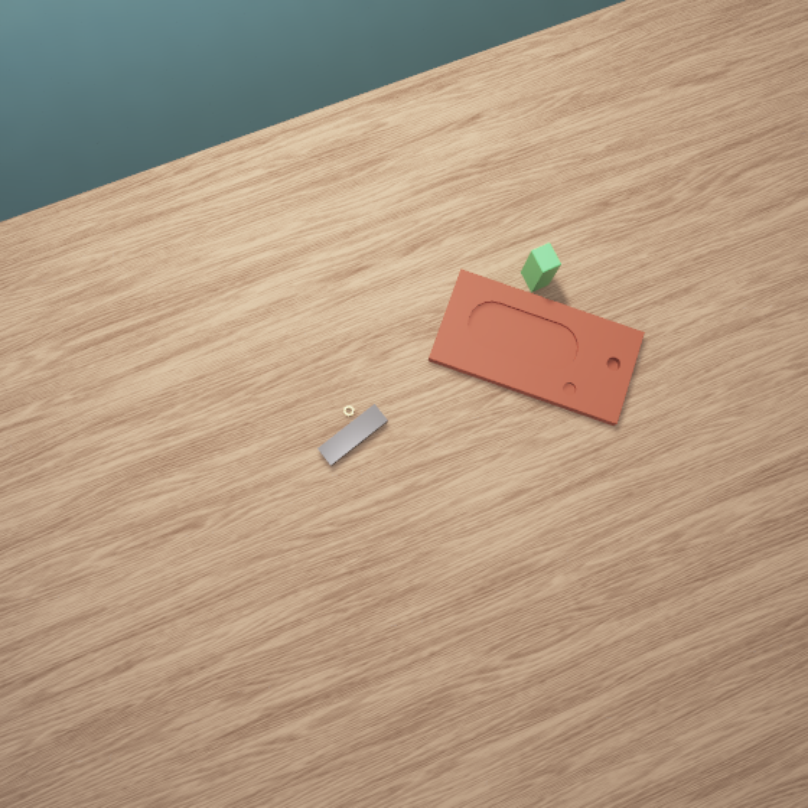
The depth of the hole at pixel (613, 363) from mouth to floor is 0.009 meters.
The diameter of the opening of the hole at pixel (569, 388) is 0.013 meters.
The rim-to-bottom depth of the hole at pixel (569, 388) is 0.004 meters.
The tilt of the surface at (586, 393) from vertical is 90°.
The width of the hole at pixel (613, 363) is 0.014 meters.
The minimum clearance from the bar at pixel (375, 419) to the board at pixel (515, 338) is 0.071 meters.
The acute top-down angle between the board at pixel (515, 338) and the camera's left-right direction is 20°.
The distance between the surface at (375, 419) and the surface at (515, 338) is 0.163 meters.
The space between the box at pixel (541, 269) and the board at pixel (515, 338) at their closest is 0.005 meters.
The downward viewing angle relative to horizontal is 79°.
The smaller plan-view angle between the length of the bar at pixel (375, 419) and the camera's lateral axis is 39°.
